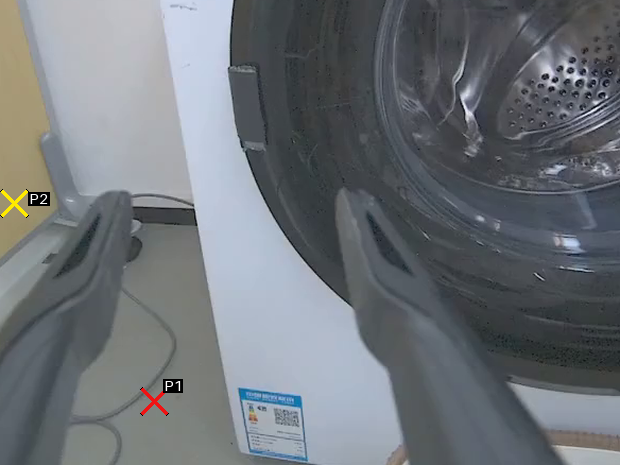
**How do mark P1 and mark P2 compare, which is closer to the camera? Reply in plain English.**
Closer: mark P1

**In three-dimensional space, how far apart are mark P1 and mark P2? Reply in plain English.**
Close to 52cm.

